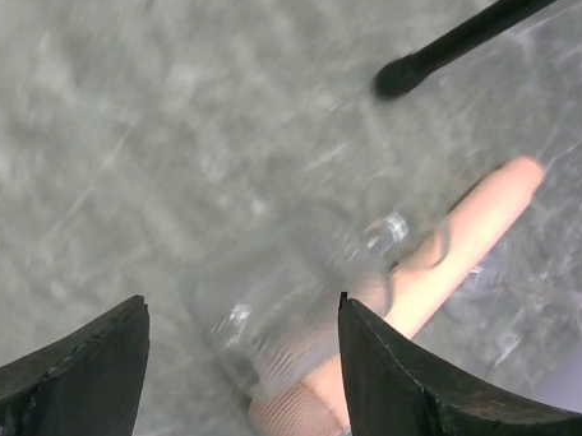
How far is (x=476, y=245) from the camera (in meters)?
0.30

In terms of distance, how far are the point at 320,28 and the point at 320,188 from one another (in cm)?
8.1

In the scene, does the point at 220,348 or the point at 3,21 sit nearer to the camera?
the point at 3,21

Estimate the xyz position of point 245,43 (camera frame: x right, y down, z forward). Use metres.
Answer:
(-0.022, -0.082, 0.240)

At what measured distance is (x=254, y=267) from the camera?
25.8 cm

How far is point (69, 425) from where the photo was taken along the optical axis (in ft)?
0.28

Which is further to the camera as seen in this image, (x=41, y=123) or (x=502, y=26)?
(x=502, y=26)

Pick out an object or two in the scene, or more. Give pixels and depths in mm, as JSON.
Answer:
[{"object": "peach stem", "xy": [426, 292], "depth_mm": 278}]

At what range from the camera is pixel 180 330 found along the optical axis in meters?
0.24

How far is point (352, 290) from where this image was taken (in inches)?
11.39

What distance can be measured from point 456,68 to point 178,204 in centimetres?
19.0

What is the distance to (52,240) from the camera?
0.21 metres

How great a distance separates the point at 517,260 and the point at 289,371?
206 mm

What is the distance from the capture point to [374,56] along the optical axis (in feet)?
0.92

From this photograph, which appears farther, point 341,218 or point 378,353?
point 341,218

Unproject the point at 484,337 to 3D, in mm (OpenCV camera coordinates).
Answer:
(139, 86, 364)

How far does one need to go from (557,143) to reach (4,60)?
1.155 feet

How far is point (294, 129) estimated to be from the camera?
25.9 centimetres
